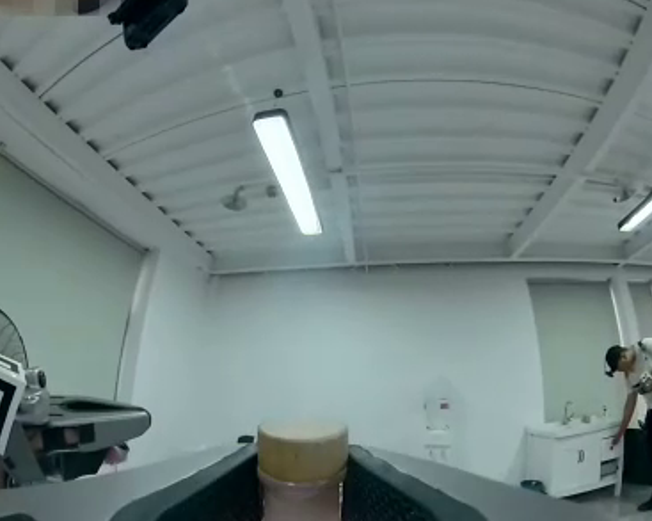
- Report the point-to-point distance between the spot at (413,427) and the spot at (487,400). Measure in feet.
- ~2.8ft.
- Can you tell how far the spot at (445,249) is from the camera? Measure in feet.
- ~10.2ft.
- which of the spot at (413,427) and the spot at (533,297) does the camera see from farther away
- The spot at (533,297).
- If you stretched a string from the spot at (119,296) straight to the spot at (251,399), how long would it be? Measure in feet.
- ~6.1ft.
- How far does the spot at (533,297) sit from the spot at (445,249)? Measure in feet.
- ~4.2ft.
